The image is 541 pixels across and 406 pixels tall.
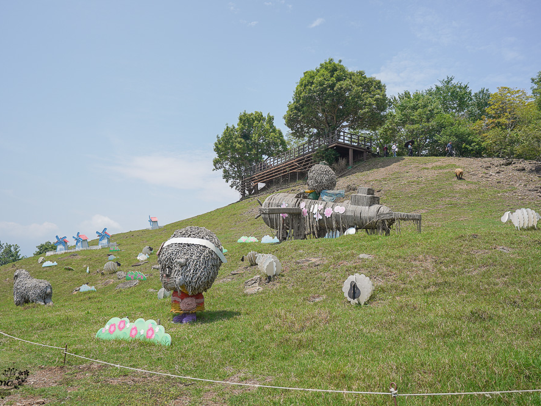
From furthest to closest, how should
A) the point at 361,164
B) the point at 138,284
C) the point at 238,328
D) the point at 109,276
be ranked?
the point at 361,164, the point at 109,276, the point at 138,284, the point at 238,328

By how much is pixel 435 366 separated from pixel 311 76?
134 feet

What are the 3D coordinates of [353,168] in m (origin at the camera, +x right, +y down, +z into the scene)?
(8.67, -3.64, 37.46)

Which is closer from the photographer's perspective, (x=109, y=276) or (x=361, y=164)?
(x=109, y=276)

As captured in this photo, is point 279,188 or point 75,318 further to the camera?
point 279,188

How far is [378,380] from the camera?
15.5 ft

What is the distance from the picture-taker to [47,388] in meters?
5.03

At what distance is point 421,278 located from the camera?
992cm

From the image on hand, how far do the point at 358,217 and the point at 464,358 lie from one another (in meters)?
10.7

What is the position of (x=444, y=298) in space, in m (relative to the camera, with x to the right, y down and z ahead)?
(4.14, 2.27, 8.59)

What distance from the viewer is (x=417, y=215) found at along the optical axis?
14370mm

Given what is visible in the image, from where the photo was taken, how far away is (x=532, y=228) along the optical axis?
13.5 m

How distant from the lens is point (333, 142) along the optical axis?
3796cm

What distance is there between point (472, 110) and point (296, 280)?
4819cm

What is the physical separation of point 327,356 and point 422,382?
1649 mm

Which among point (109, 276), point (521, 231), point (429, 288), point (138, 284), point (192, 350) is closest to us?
point (192, 350)

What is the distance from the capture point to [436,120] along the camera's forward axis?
4241cm

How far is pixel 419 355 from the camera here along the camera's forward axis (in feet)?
18.2

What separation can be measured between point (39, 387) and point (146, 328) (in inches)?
92.9

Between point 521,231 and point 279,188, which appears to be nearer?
point 521,231

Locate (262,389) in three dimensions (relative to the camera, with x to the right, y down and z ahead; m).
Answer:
(-0.11, 2.61, 4.94)

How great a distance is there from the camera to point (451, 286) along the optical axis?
9265mm

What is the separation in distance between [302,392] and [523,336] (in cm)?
409
